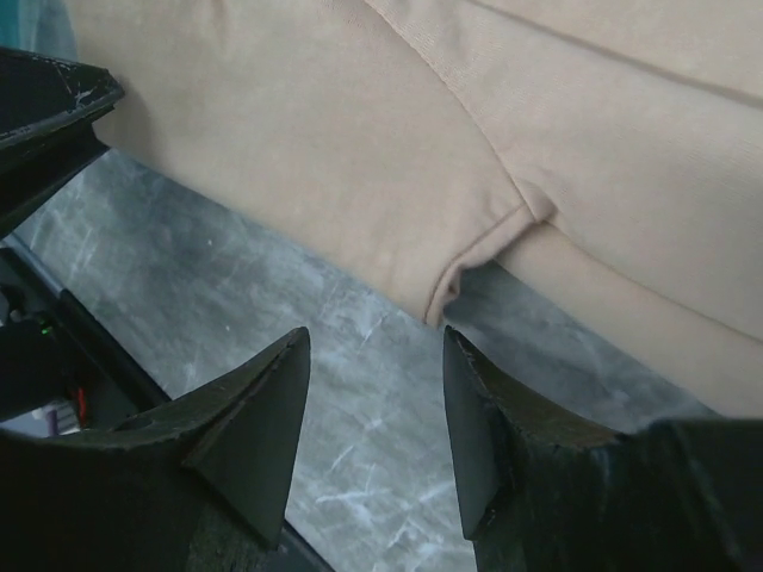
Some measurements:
Say whether the tan cloth seen at column 403, row 140 is less than 0.15 m from the pincer tips. Write 1 for yes and 0 for no.
1
